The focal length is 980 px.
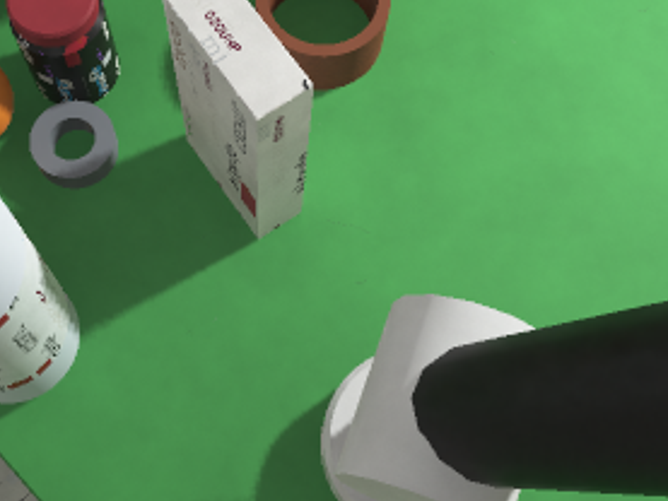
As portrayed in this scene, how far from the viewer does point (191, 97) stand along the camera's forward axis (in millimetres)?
589

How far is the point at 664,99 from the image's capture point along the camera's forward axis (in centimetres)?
71.6

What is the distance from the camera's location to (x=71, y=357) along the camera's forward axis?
0.617 m

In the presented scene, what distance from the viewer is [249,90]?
0.495 m

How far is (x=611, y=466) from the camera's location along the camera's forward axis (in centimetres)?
34.7

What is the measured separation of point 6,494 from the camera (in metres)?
1.331
